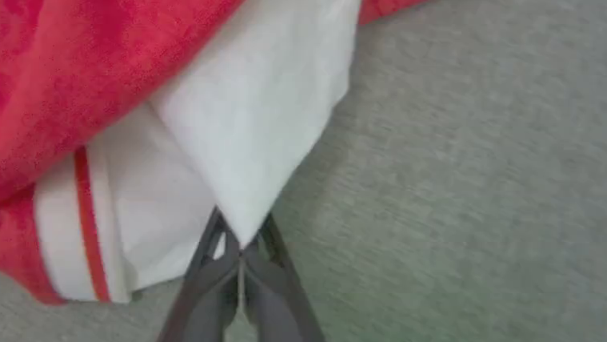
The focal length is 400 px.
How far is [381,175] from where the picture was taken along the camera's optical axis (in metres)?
0.12

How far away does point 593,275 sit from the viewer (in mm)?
126

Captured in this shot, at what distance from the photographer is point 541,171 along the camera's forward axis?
13.0cm

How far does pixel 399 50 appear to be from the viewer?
13.3cm

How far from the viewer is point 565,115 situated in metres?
0.14

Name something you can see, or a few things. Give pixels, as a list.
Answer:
- sleeve (267,110)

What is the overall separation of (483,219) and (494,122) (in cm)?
3.1

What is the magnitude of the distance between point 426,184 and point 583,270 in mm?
50

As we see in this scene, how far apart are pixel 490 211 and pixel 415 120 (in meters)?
0.03

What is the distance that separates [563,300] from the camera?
0.404 feet

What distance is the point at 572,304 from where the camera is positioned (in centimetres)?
12.3

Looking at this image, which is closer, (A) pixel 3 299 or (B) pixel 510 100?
(A) pixel 3 299

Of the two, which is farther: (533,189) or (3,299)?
(533,189)

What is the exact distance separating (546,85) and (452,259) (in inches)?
2.58

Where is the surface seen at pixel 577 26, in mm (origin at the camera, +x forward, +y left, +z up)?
(145, -93, 49)

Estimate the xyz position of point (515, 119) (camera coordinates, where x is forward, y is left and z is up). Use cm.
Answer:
(13.3, -6.5, 1.6)

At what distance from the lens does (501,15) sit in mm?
141
